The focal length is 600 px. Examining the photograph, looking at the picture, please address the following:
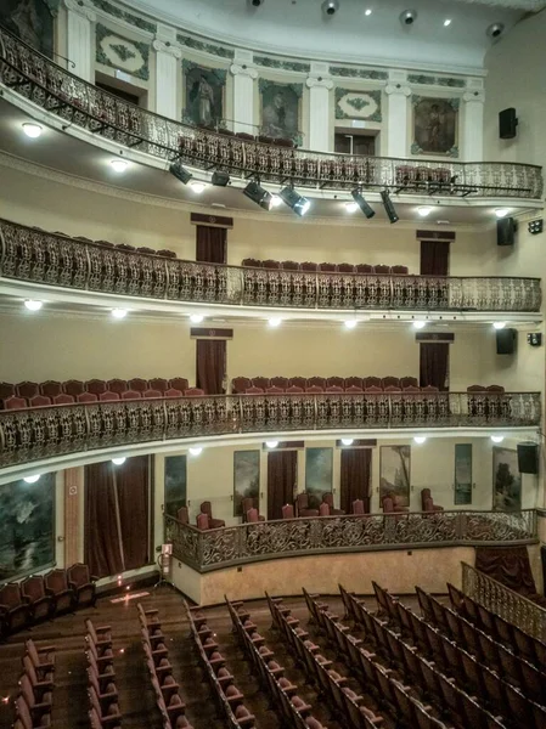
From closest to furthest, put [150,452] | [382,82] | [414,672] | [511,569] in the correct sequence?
[414,672] → [150,452] → [511,569] → [382,82]

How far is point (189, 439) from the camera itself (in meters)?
12.9

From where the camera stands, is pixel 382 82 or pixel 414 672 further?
pixel 382 82

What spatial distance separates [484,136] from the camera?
1738cm

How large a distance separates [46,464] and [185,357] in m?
6.25

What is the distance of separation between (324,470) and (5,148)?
10.8 meters

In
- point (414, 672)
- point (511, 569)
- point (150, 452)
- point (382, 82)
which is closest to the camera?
point (414, 672)

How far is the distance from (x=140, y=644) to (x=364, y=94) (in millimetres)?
15039

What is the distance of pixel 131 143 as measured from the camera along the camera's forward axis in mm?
12336

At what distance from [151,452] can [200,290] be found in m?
3.83

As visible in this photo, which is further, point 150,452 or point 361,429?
point 361,429

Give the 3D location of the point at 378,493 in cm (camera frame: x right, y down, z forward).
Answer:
(294, 359, 1666)

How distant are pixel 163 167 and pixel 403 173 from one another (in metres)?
6.54

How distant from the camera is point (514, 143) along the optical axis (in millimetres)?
16328

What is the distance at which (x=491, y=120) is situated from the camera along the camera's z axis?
1708cm

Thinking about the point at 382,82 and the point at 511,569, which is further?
the point at 382,82

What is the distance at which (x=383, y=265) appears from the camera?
673 inches

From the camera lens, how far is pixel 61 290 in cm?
1029

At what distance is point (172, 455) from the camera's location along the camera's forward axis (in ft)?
48.9

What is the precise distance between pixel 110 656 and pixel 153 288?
6997mm

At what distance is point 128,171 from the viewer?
13.2m

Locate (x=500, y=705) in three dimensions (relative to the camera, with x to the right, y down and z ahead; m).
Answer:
(3.39, 5.09, 8.96)

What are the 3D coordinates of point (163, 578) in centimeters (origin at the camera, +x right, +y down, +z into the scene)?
(-256, 502, 1405)
